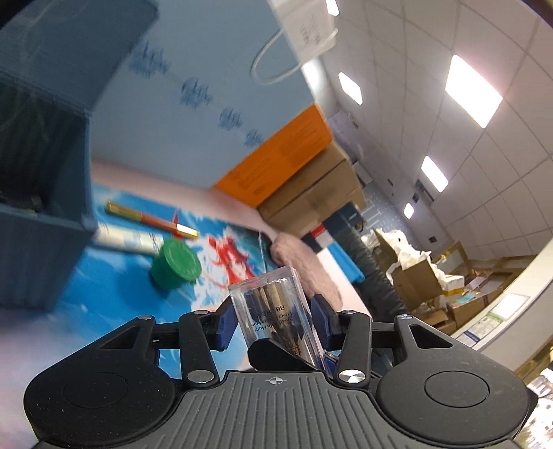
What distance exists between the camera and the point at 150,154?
310 millimetres

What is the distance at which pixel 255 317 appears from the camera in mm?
121

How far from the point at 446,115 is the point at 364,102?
2.313 metres

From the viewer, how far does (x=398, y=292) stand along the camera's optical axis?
5.959ft

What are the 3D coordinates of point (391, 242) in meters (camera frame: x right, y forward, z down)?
(0.876, 1.865, 0.029)

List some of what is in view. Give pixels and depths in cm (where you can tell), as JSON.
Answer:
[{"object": "white tube", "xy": [128, 240], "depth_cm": 21.7}, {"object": "pink cloth", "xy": [304, 266], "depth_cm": 55.8}, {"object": "green jar", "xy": [176, 264], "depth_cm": 22.2}, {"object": "clear square bottle", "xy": [273, 311]}, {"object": "blue-grey bin", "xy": [41, 242]}]

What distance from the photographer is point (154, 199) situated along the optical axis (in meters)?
0.319

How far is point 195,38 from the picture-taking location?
19.3 centimetres

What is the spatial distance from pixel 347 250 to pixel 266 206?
45.38 inches

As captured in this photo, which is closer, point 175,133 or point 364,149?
point 175,133

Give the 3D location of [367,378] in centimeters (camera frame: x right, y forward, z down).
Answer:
(2.5, 6.2, 3.9)

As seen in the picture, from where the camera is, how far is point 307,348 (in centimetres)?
11.8

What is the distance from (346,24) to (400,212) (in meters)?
4.471

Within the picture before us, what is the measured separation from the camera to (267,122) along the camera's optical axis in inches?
16.05

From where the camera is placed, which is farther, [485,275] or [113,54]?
[485,275]

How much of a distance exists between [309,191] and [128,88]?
1.689 ft

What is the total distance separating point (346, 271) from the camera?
134.1cm

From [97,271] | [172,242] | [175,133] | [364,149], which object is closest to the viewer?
[97,271]
